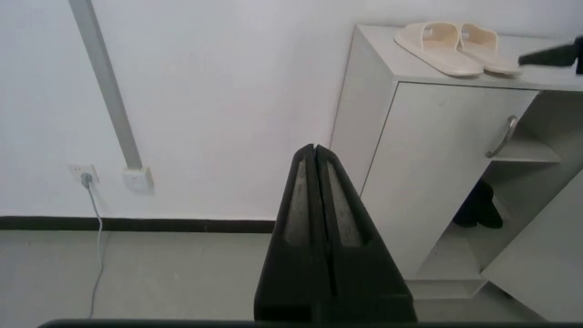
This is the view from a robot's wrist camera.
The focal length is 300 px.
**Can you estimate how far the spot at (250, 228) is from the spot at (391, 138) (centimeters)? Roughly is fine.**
63 cm

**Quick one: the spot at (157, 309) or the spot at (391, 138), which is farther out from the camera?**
the spot at (157, 309)

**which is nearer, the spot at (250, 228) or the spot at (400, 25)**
the spot at (400, 25)

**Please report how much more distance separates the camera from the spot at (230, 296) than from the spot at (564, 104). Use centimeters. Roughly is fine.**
23 cm

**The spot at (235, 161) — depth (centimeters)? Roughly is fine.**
83 cm

